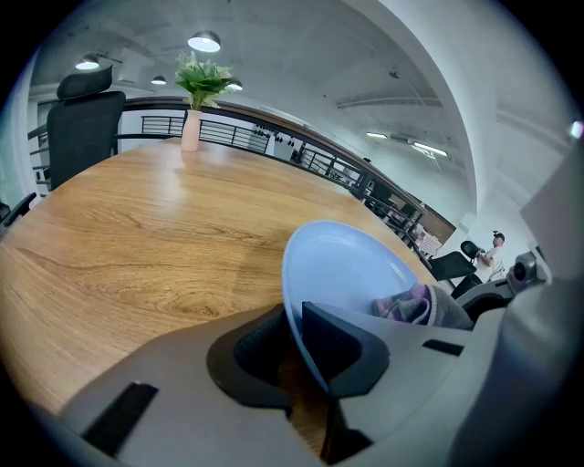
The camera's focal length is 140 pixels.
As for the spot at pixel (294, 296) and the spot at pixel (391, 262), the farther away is the spot at pixel (391, 262).
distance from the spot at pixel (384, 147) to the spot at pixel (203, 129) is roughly 676.0 cm
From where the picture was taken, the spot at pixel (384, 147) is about 441.0 cm away.
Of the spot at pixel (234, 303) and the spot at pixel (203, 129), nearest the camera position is the spot at pixel (234, 303).
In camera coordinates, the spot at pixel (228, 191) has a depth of 23.2 cm.
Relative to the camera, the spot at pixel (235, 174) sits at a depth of 31.1 cm.
